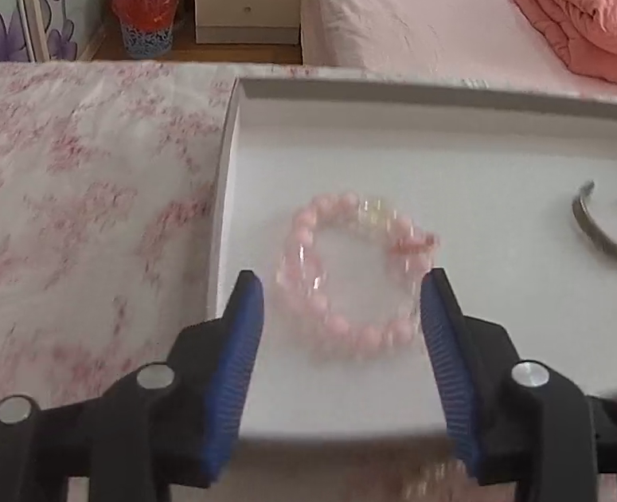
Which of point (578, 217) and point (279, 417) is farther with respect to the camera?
point (578, 217)

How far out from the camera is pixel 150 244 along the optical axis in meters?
0.23

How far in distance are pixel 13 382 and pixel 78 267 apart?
0.218ft

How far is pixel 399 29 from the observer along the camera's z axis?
3.594 ft

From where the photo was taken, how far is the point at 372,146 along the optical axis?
0.935 feet

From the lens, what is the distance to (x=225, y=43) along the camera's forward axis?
1.82 m

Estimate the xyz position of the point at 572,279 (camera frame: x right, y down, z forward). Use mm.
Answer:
(136, 19, 229)

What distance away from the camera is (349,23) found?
1.10m

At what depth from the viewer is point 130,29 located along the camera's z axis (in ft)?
5.34

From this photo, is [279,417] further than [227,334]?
Yes

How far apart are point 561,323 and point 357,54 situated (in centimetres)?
91.9

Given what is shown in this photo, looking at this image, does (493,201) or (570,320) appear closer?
(570,320)

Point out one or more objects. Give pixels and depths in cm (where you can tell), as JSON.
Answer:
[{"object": "shallow white tray", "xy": [504, 282], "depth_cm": 22.7}, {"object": "pink bead bracelet", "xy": [345, 275]}]

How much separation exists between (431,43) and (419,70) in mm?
149

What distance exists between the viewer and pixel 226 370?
8.6 centimetres

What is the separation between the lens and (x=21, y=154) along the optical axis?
265 millimetres

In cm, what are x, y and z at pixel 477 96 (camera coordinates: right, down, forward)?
(10.8, -9.7, 28.9)

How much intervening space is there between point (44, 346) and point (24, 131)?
0.546 ft
